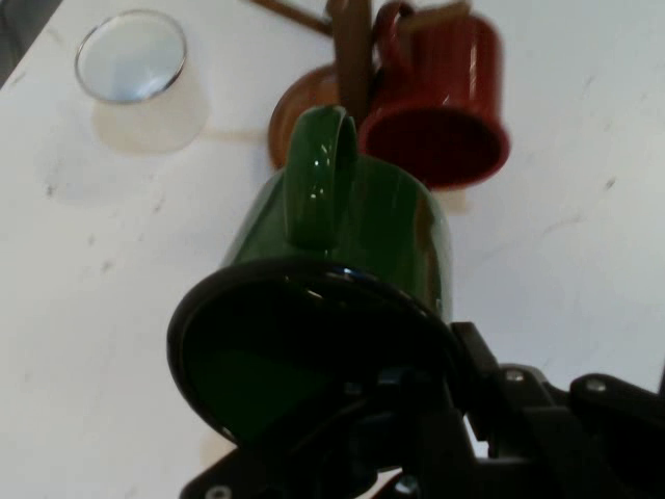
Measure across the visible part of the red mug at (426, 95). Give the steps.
True size ≈ 7.9 cm
Edges: (375, 88), (500, 106)
Size in pixels = √((500 − 375)² + (106 − 88)²) = 126 px
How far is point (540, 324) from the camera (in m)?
0.453
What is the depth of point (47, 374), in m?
0.474
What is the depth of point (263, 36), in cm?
57.5
